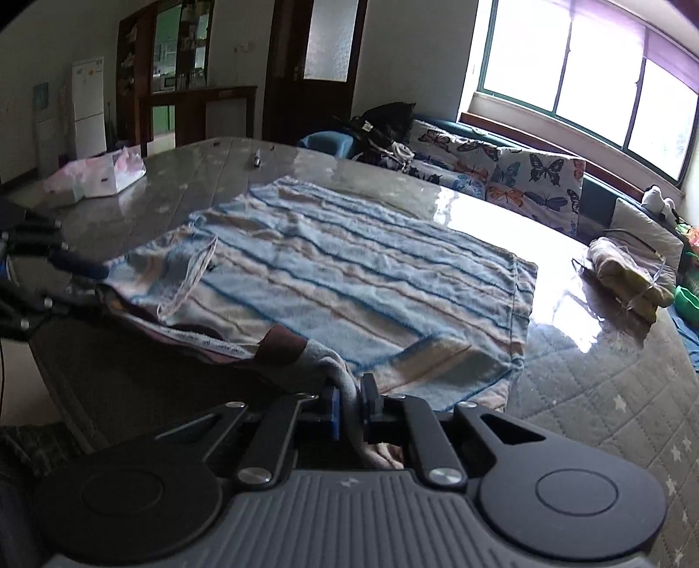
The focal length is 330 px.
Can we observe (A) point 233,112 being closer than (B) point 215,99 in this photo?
No

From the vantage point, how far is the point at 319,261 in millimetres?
343

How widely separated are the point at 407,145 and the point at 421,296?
1.86m

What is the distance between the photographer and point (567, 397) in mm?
231

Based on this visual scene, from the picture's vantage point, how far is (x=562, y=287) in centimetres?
38.2

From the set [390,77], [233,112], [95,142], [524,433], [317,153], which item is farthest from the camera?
[95,142]

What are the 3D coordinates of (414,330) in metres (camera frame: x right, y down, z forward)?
(0.055, 0.024, 0.268)

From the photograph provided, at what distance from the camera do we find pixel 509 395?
0.23 meters

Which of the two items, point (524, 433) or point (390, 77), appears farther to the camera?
point (390, 77)

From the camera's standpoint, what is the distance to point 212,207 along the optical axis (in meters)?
0.43

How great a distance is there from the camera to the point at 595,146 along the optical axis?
1848 millimetres

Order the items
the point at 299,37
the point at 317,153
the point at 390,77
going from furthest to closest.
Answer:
the point at 299,37, the point at 390,77, the point at 317,153

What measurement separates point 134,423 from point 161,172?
1.846 ft

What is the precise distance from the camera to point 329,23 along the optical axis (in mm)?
2075

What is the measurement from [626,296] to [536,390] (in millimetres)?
319

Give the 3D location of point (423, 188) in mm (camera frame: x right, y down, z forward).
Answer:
(150, -228, 613)

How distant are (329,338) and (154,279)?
178 mm

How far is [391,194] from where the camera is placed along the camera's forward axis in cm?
55.2

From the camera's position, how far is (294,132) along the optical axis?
262.8 cm

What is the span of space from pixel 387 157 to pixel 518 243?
1.31 metres

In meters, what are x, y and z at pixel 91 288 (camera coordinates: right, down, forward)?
(-0.234, -0.013, 0.226)

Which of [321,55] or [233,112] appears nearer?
[321,55]

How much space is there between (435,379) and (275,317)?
13.4cm
